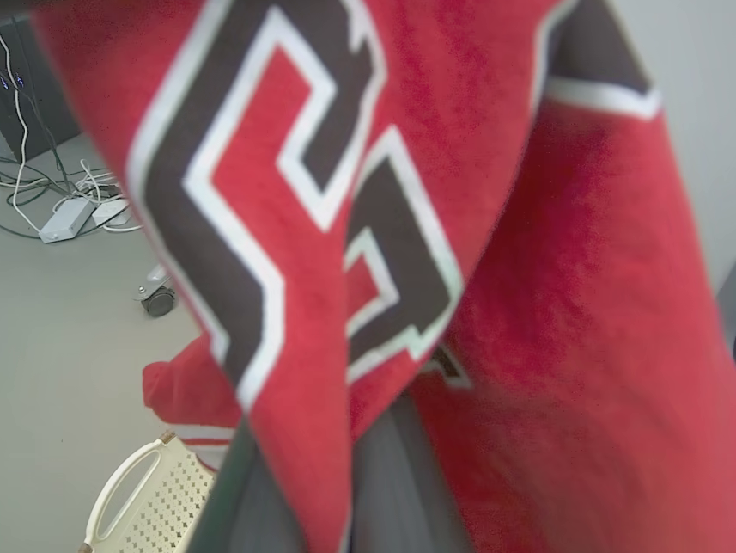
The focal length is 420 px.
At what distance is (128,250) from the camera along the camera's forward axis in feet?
3.330

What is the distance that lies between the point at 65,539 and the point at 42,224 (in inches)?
37.21

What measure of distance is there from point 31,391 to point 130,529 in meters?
0.444

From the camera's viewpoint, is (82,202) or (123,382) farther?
(82,202)

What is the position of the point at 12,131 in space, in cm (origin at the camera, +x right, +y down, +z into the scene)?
(-127.3, -52.0, 136.6)

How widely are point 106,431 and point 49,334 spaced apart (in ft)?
1.019

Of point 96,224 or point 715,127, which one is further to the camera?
point 96,224

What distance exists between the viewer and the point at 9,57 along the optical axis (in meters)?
1.293

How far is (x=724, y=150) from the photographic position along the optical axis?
49.5 centimetres

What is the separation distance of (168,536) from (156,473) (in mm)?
91

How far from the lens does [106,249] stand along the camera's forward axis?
1.019 meters

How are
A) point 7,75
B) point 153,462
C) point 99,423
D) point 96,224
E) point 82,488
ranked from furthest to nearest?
1. point 7,75
2. point 96,224
3. point 99,423
4. point 82,488
5. point 153,462

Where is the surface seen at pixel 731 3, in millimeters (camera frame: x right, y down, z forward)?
(357, -267, 411)

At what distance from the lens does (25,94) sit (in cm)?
136.4

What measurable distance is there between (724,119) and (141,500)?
768 millimetres

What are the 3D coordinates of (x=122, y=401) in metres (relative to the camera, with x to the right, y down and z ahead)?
(-0.416, 0.211, 0.681)

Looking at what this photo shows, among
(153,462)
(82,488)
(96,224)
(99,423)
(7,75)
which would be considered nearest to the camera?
(153,462)

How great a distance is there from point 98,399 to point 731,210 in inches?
37.99

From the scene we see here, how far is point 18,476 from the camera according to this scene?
58.4 cm

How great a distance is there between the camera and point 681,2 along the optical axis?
1.389ft

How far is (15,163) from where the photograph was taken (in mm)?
1423

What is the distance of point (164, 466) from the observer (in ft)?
1.532
